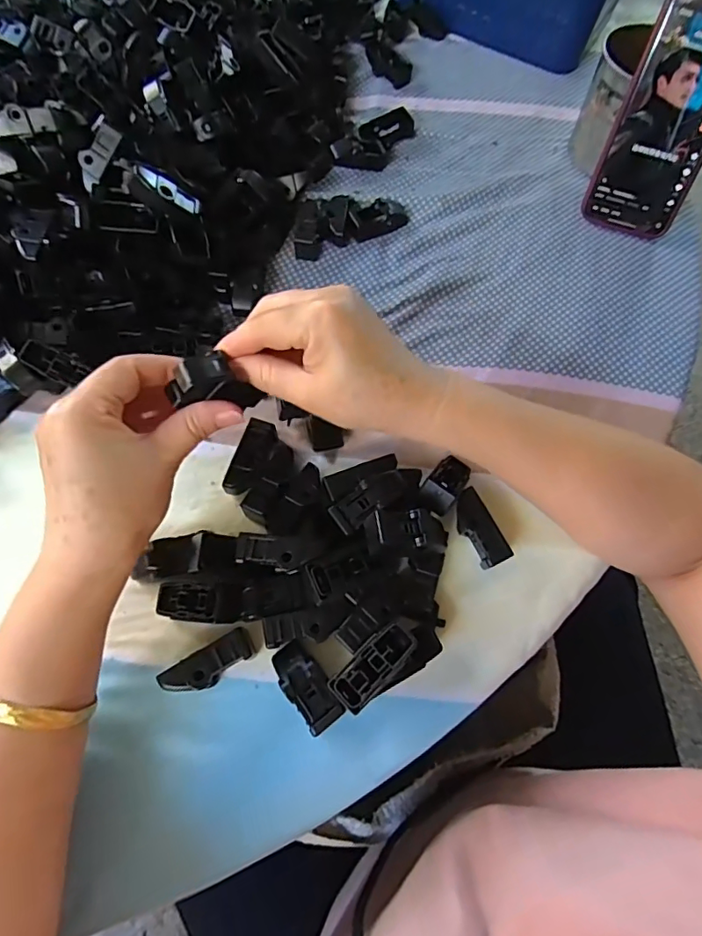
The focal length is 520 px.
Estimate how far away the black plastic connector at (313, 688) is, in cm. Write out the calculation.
Edge pixels: (280, 649), (333, 723)
Physical size ≈ 5.1 cm
Size in the image = √((333 - 280)² + (723 - 649)²) = 91 px
Depth = focal length × physical size / size in the image = 520 × 5.1 / 91 = 29.1 cm
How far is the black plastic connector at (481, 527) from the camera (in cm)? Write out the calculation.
Edge pixels: (459, 494), (502, 563)
Physical size ≈ 5.0 cm
Size in the image = √((502 - 459)² + (563 - 494)²) = 81 px
Depth = focal length × physical size / size in the image = 520 × 5.0 / 81 = 32.1 cm
